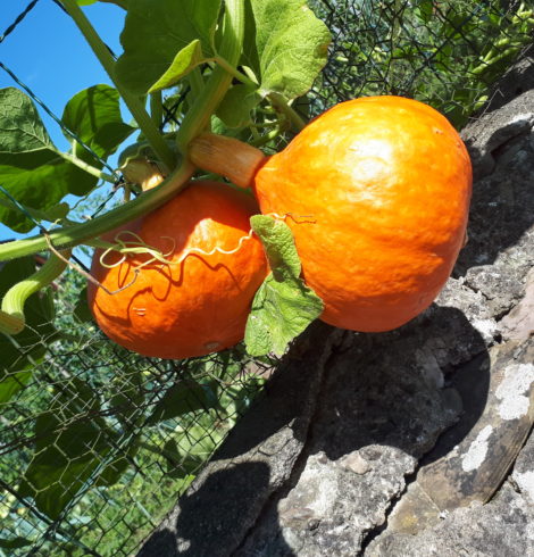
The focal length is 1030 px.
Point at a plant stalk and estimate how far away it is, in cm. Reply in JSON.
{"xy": [86, 167], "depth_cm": 96.6}
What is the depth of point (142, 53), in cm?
84.1
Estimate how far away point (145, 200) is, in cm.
88.4
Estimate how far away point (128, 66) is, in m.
0.842
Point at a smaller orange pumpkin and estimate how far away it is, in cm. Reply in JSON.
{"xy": [183, 276], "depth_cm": 86.0}
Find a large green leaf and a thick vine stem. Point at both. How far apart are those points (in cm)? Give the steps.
Large green leaf: pixel (68, 449), depth ~ 107.0 cm
Thick vine stem: pixel (226, 158), depth ~ 89.6 cm
Offset in the image plane ~ 33.0 cm
Depth offset = 107.0 - 89.6 = 17.4 cm
Straight-line distance = sqrt(offset in the image plane**2 + depth offset**2) = sqrt(33.0**2 + 17.4**2) = 37.3 cm
